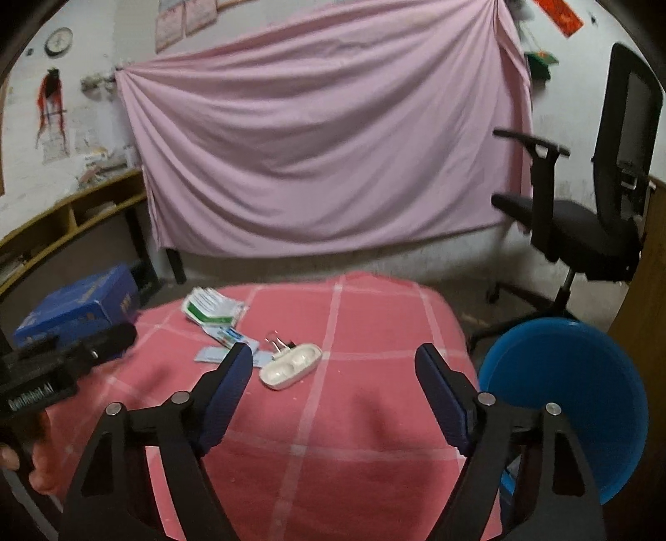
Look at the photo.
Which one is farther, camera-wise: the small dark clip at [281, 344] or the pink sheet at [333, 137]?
the pink sheet
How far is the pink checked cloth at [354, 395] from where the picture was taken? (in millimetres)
176 mm
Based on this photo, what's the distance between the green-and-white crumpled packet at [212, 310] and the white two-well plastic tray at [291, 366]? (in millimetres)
133 mm
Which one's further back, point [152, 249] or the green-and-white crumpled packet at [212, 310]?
point [152, 249]
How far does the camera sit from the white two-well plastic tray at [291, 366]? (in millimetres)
201 mm
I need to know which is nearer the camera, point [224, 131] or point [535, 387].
point [535, 387]
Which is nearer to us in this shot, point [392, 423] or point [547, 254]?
point [392, 423]
